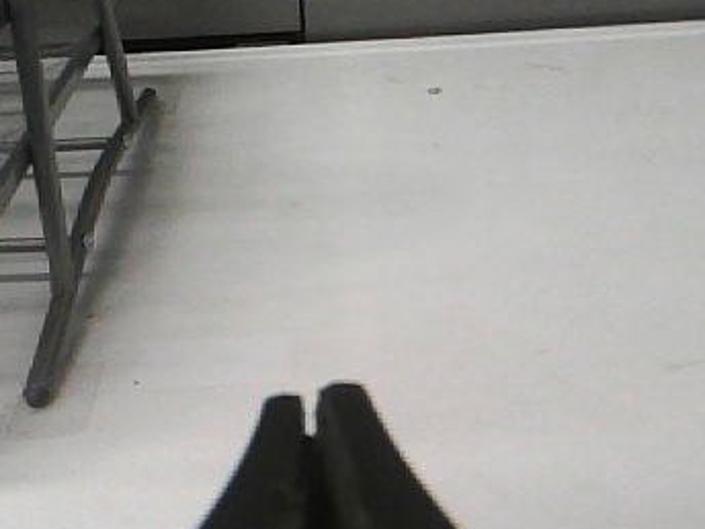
Depth-wise, the point at column 78, row 497 or the point at column 535, row 341: which comes first?
point at column 78, row 497
Give the depth of the point at column 595, row 450 relative to the camera. Answer in centimeters.
35.9
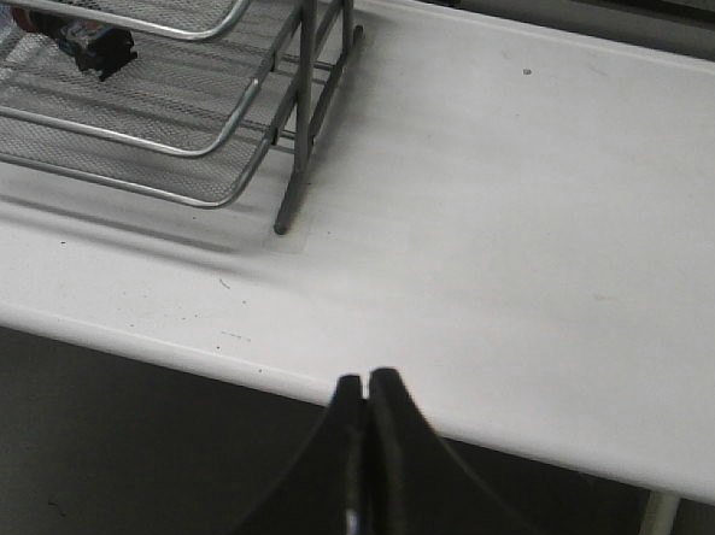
Depth-wise, the point at column 367, row 460 or the point at column 397, row 283: which comes first?
point at column 367, row 460
Give the depth of the point at column 257, row 352 relative to the camera. Answer in centimeters.
38.7
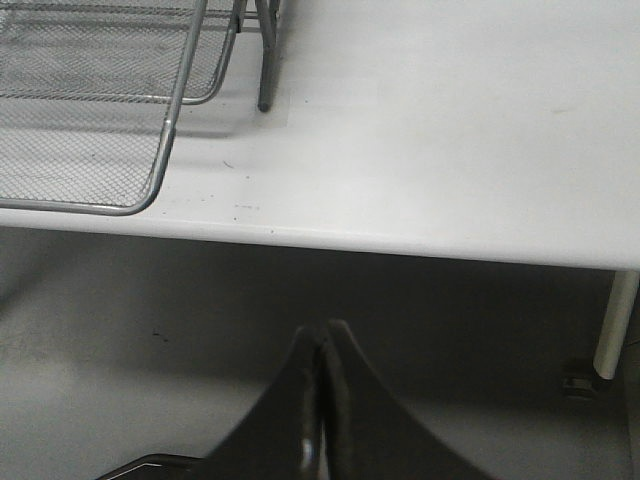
Depth-wise, the point at column 210, row 80 or the point at column 171, row 111: which comes first?
point at column 171, row 111
Give the depth of the point at column 107, row 383 relative to the camera. Answer in centimeters.
110.4
